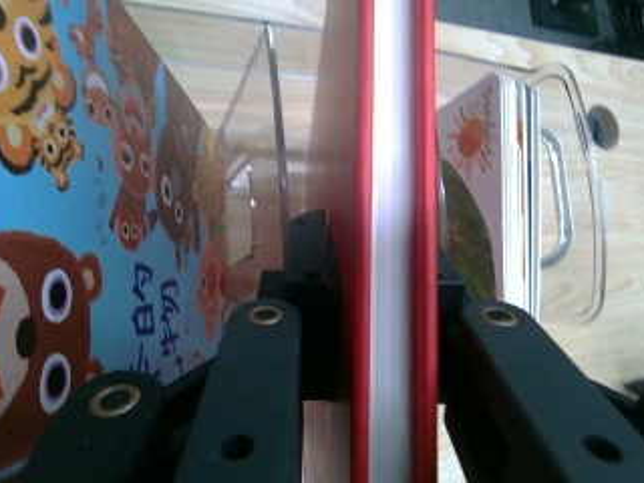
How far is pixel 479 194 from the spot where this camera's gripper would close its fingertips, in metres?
0.15

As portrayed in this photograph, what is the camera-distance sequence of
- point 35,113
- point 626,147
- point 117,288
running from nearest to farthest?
point 35,113, point 117,288, point 626,147

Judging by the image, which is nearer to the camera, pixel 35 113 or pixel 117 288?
pixel 35 113

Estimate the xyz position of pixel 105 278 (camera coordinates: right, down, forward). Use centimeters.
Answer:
(-5.9, 1.0, 11.6)

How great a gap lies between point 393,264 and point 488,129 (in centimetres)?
19.4

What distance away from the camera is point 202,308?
0.699 ft

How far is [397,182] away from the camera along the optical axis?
0.231 feet

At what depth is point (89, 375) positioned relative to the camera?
0.10 meters

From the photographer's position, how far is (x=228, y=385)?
5.8 centimetres

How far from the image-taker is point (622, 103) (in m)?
0.48

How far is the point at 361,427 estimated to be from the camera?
0.07m

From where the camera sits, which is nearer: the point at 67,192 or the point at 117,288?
the point at 67,192

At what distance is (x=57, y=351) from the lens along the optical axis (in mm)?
92

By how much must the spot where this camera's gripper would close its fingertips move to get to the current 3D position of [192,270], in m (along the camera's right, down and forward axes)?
(-0.067, 0.012, 0.089)

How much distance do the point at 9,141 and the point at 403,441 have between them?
0.288 ft

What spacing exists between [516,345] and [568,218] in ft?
0.65

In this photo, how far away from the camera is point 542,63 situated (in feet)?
1.46

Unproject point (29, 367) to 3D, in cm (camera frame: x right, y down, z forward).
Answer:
(-5.7, 2.5, 8.3)

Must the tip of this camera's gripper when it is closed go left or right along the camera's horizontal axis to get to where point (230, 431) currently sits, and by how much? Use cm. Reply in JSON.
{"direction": "left", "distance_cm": 1.7}

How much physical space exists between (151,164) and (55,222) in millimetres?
66

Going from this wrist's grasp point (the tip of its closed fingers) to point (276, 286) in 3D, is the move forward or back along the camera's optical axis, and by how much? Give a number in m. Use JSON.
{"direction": "back", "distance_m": 0.021}

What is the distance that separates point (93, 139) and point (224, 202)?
0.17 meters

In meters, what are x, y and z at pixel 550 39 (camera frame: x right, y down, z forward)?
(0.804, -0.713, 1.550)

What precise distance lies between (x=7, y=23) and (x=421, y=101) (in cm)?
8.1

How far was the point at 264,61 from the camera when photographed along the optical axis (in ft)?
0.63

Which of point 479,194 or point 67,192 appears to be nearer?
point 67,192

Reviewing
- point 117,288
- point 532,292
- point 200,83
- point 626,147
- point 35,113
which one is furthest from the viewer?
point 626,147
